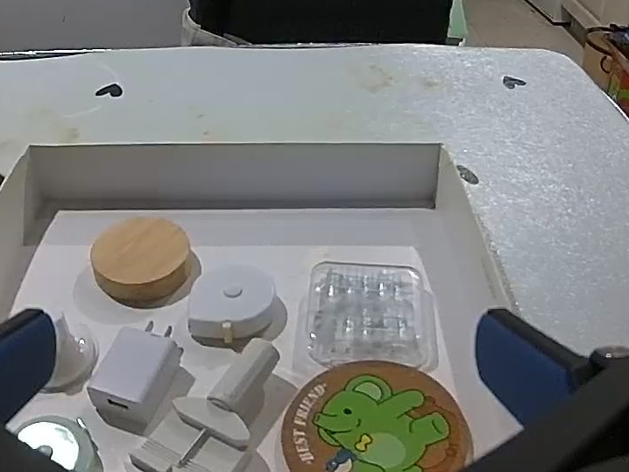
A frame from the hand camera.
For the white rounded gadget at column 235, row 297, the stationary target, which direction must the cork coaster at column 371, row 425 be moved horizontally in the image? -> left
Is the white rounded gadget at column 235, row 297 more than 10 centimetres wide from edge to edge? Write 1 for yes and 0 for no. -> 0
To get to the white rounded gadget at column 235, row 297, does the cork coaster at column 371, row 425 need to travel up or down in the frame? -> up
